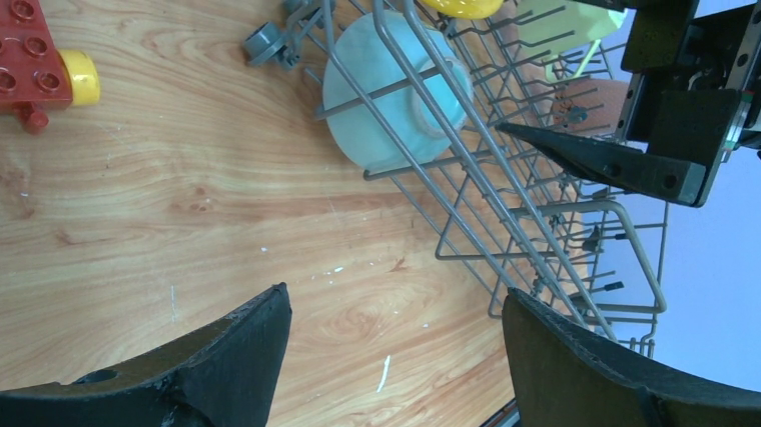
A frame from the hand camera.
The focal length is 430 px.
jaw tip to the pale teal bowl at (x=364, y=142) distance	18.5 centimeters
